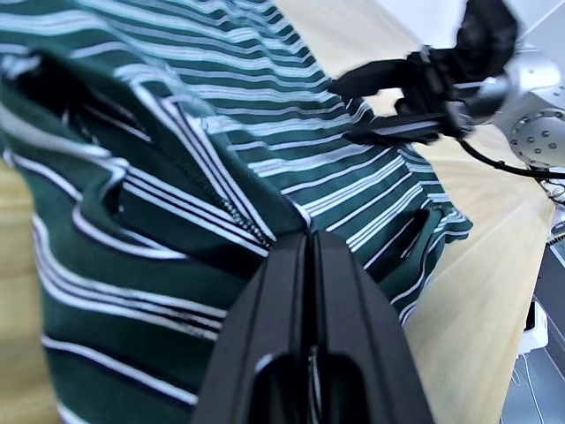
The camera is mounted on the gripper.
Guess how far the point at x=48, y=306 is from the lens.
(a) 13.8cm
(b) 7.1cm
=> b
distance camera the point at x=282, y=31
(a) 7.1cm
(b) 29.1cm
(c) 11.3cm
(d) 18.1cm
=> b
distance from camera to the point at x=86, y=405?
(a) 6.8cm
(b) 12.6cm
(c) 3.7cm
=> a
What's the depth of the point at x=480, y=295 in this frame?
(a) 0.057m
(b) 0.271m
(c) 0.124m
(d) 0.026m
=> b
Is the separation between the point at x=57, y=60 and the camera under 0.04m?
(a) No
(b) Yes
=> a
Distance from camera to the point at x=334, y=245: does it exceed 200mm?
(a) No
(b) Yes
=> a
